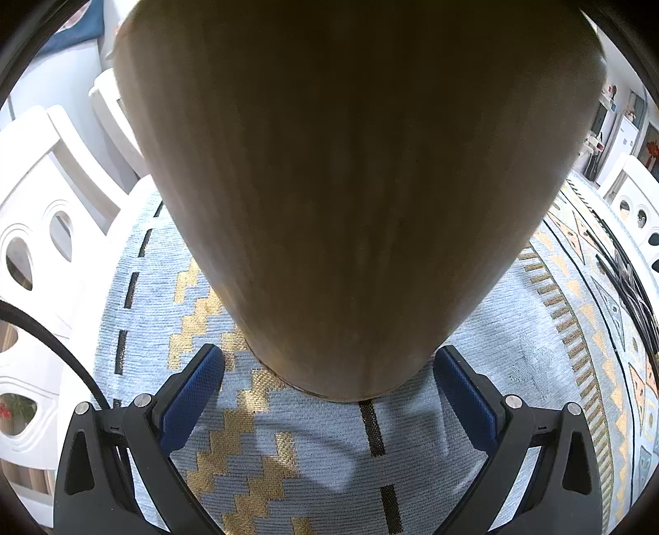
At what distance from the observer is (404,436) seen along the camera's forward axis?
0.101 meters

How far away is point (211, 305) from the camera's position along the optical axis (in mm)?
136

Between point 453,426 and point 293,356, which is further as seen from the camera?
point 453,426

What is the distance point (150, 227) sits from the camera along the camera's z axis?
167 mm

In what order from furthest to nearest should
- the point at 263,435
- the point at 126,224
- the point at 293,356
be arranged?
1. the point at 126,224
2. the point at 263,435
3. the point at 293,356

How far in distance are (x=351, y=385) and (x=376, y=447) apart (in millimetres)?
41

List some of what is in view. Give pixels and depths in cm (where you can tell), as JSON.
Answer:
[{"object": "pale blue woven cloth", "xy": [288, 445], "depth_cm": 9.8}, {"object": "tall wooden cylinder", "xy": [350, 185]}]

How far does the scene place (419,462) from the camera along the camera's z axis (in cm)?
9.3

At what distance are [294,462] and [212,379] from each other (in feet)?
0.176

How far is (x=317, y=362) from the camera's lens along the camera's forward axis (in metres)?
0.077

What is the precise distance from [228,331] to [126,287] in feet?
0.286

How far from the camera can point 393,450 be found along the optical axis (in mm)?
97

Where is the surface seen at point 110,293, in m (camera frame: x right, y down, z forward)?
(-0.149, 0.010, 0.128)

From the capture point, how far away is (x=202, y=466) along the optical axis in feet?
0.282

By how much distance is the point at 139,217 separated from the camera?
0.173 metres

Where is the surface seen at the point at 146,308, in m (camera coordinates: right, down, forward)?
(-0.114, 0.018, 0.130)

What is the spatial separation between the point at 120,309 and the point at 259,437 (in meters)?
0.120

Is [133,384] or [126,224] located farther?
[126,224]
